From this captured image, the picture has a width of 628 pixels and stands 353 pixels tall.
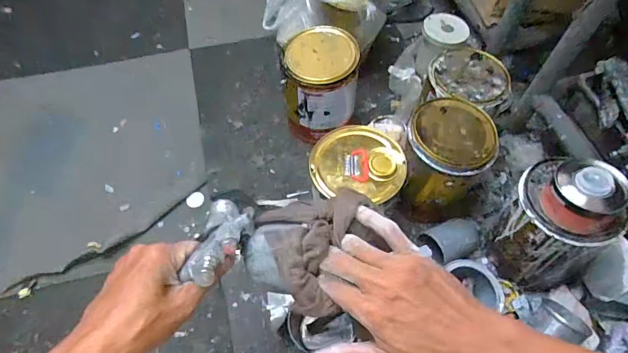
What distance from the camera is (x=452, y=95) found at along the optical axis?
2.492 ft

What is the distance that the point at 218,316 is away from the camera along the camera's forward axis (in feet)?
2.407

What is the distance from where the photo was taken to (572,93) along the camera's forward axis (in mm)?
789

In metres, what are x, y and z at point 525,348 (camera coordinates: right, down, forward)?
(0.152, 0.124, 0.280)

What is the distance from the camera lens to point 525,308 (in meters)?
0.744

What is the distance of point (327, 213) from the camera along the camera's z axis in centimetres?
34.7

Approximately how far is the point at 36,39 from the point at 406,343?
1317 millimetres

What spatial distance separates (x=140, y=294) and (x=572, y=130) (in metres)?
0.844

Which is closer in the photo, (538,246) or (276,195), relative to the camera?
(538,246)

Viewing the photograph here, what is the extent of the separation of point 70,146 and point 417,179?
0.793m

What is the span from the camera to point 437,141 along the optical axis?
69.7 cm

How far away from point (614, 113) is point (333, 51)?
520mm

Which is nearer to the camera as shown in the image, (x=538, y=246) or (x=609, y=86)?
(x=538, y=246)

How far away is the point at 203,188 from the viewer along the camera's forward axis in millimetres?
881

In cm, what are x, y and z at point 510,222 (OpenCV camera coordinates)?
(34.7, 8.1, 68.9)

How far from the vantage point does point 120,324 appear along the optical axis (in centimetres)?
29.5

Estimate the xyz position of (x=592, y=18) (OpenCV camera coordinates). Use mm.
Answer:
(491, -279, 689)

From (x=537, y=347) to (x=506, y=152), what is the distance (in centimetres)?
76.0

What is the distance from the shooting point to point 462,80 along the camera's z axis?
2.592ft

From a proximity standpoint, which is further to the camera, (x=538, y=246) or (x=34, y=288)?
(x=34, y=288)

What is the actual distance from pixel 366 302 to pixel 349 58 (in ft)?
1.900

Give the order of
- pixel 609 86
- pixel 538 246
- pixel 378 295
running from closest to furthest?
pixel 378 295, pixel 538 246, pixel 609 86

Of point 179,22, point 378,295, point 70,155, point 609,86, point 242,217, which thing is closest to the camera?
point 378,295
